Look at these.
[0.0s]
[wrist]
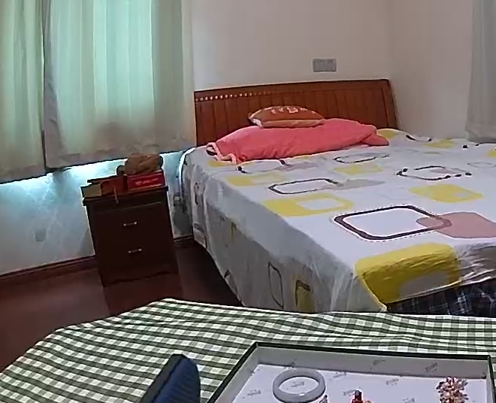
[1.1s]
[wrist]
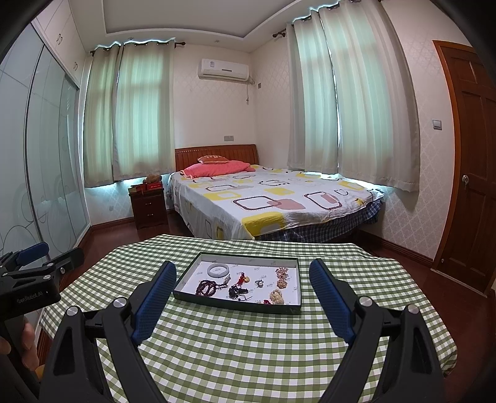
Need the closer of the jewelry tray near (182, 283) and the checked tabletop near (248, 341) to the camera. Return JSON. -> {"result": "checked tabletop"}
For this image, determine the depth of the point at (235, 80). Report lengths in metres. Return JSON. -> {"result_m": 2.63}
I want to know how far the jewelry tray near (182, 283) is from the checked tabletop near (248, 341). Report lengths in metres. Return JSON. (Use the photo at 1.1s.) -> {"result_m": 0.26}
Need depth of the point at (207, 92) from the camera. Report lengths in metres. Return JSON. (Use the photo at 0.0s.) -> {"result_m": 2.77}
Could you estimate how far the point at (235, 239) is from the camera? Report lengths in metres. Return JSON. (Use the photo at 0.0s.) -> {"result_m": 1.55}
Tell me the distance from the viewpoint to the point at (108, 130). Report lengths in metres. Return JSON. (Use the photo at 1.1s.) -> {"result_m": 1.86}
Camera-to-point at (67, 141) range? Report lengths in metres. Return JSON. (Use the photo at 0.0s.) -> {"result_m": 2.47}
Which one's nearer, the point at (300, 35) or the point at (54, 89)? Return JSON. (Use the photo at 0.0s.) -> {"result": "point at (54, 89)"}
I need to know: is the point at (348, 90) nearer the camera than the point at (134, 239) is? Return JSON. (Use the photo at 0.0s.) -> {"result": false}
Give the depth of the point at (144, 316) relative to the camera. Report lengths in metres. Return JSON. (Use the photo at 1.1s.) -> {"result_m": 0.07}
